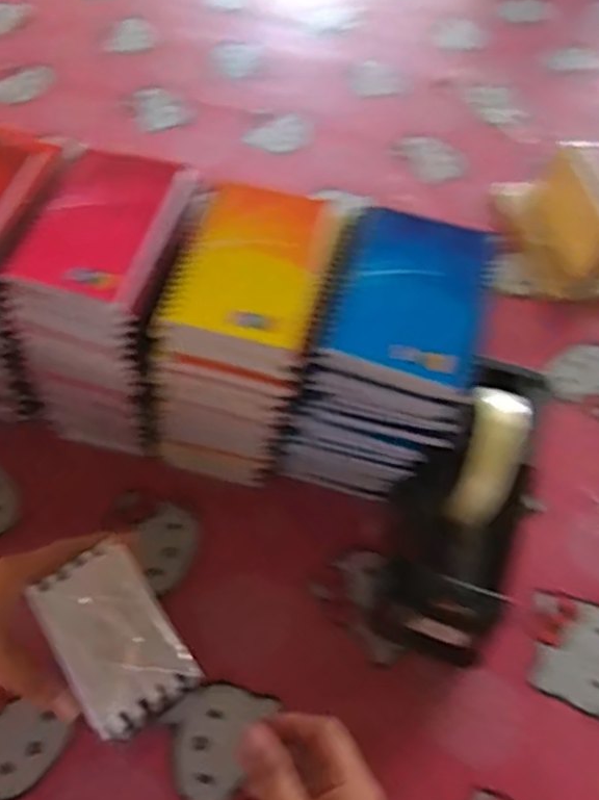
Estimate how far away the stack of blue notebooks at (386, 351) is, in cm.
51.3
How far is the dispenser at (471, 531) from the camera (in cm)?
48.7
